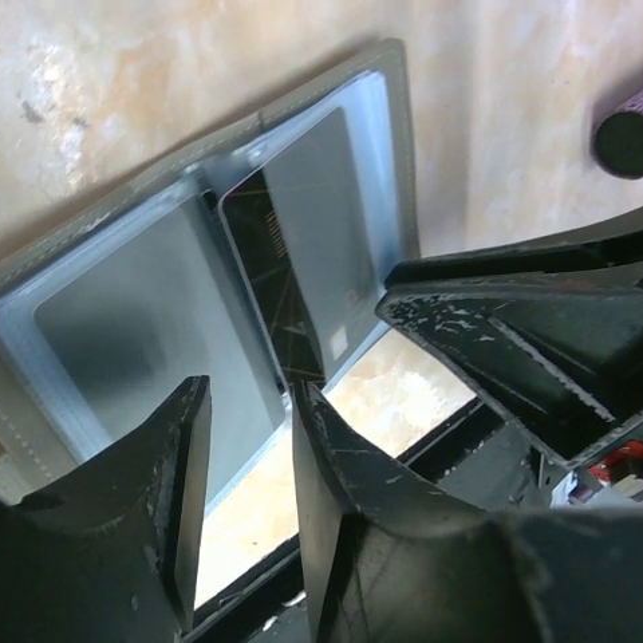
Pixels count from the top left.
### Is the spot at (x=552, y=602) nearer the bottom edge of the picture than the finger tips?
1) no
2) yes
2

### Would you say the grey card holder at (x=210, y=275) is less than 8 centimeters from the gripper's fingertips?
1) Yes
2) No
1

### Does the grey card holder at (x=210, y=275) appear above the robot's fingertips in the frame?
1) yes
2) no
1

